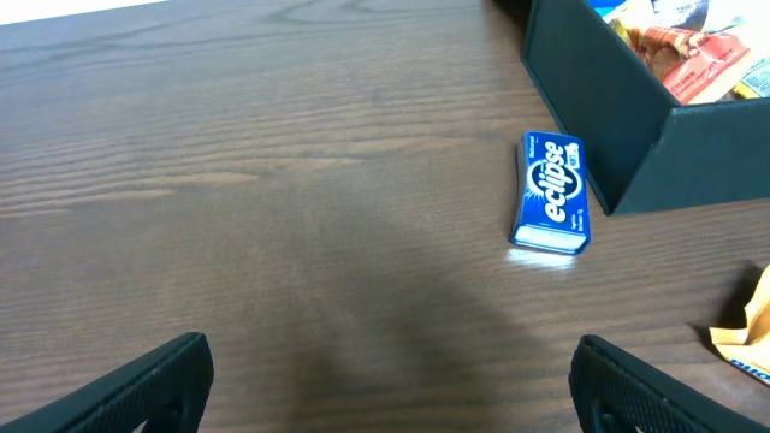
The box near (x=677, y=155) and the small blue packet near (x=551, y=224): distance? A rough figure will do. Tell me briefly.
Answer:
approx 70 mm
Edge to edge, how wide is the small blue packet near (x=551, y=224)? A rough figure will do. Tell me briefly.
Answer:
Maybe 37 mm.
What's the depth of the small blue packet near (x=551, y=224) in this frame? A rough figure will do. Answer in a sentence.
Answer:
I'd say 210 mm.
